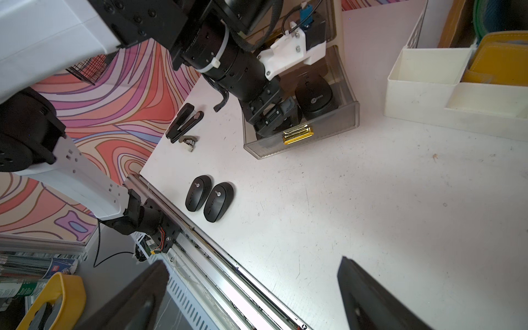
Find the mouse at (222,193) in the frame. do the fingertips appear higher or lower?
lower
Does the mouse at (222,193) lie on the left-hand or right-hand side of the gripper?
left
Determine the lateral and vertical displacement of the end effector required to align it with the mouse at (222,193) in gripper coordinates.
0.082 meters to the left and 0.170 meters down
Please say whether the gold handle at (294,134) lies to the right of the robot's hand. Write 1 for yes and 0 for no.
1
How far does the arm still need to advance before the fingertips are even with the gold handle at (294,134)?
0.256 meters
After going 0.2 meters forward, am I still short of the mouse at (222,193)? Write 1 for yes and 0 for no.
1
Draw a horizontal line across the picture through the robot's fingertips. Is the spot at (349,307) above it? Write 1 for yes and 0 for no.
0
